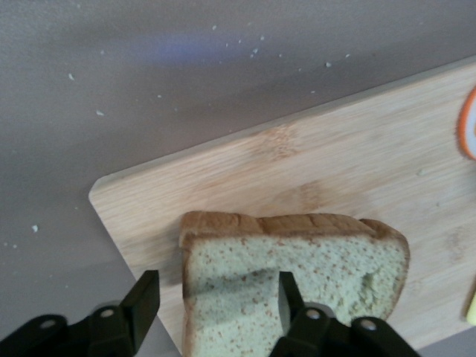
* **required lateral move for the cutting board at x=374, y=154:** right
* **end effector to the cutting board at x=374, y=154 axial (centimetres):** 0.6
* **in-hand camera vertical offset from the tool axis to the cutting board at x=374, y=154 (centimetres):** 7.4 up
